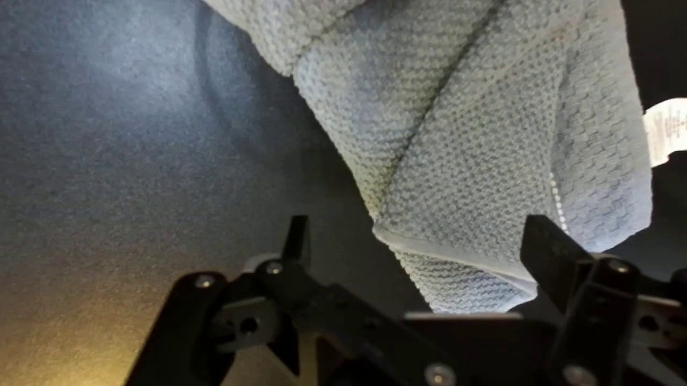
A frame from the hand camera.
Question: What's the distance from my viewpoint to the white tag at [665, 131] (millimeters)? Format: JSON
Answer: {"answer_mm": 233}

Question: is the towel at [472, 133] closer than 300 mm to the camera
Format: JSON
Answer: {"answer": true}

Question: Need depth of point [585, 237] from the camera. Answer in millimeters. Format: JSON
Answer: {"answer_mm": 246}

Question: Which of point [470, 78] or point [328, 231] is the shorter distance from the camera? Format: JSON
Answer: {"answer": "point [470, 78]"}

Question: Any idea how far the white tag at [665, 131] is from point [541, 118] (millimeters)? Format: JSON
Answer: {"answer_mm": 101}

